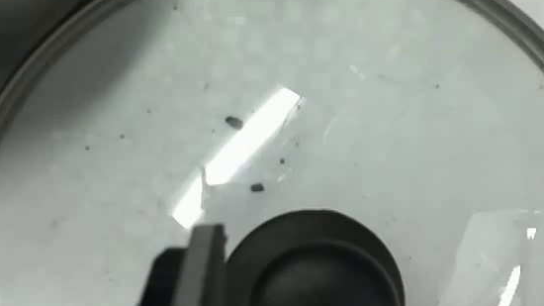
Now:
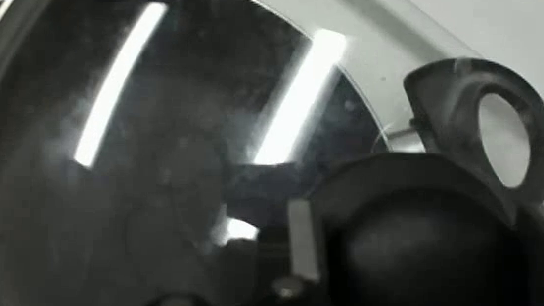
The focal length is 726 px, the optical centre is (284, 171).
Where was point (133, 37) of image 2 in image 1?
out of view
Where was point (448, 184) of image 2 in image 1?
moved
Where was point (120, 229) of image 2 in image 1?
out of view
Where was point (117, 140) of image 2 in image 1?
out of view
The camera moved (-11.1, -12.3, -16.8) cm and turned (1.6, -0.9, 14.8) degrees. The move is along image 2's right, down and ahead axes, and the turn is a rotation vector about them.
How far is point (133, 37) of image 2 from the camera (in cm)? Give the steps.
Match in image 1: out of view, so can't triangulate
Depth by eye ~ 21.8 cm
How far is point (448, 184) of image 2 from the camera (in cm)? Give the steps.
Match in image 1: it moved, so can't triangulate
Depth by eye ~ 17.8 cm
